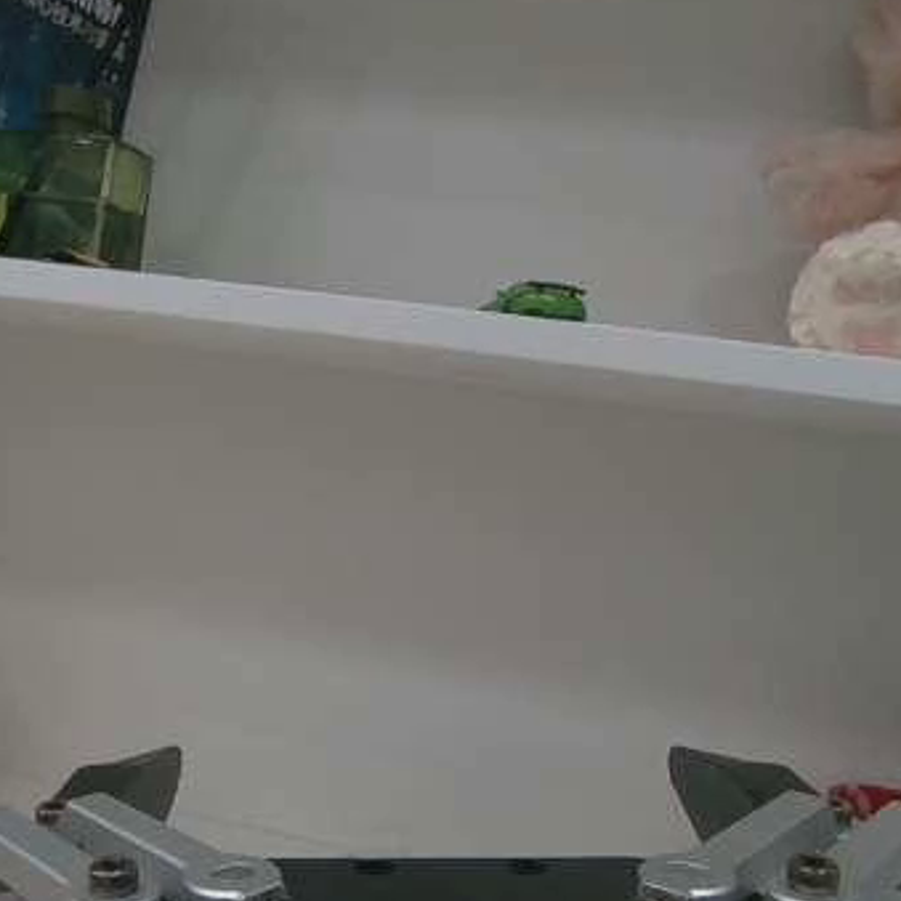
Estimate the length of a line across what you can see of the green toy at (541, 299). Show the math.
Actual span ≈ 4.3 cm
Edges: (496, 296), (586, 303)
Span in the image = √((586 − 496)² + (303 − 296)²) = 90 px
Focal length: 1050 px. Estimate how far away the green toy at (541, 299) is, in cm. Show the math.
Distance from the camera = focal length × actual span ÷ span in the image = 1050 × 4.3 ÷ 90 = 50.2 cm
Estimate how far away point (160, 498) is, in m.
0.74
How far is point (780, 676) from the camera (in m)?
0.65
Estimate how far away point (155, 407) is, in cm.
73.2
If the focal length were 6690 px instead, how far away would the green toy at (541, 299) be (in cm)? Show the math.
Distance from the camera = focal length × actual span ÷ span in the image = 6690 × 4.3 ÷ 90 = 319.6 cm
